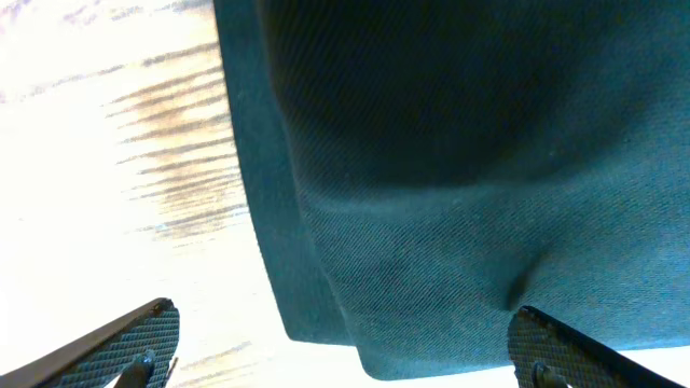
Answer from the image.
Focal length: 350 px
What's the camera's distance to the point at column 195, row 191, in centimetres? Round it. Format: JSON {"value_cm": 13}
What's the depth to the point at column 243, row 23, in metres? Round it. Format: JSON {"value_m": 0.09}
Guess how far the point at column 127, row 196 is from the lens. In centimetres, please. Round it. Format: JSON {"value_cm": 13}
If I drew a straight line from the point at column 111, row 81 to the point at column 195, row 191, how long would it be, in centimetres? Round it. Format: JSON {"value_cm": 4}
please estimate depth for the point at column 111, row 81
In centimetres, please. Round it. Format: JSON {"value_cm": 10}
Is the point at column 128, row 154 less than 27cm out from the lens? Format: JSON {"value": true}
